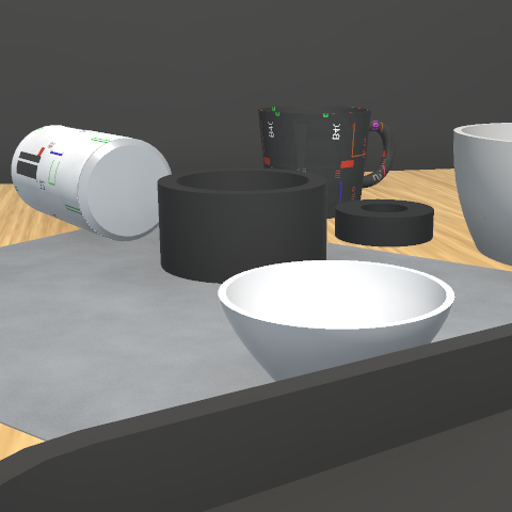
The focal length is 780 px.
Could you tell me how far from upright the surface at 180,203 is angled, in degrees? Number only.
0
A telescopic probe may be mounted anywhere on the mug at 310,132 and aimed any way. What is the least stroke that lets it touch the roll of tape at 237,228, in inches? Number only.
3
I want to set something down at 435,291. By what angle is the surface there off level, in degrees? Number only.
73
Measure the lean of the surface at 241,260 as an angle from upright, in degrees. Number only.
0
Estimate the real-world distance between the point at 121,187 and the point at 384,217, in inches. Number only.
7
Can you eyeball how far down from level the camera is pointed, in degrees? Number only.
14
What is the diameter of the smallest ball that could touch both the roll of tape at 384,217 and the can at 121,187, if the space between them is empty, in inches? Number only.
4
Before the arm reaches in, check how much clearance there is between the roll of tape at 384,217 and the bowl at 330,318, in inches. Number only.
7
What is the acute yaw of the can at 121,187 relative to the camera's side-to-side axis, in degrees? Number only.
54
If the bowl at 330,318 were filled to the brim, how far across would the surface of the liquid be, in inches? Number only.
3
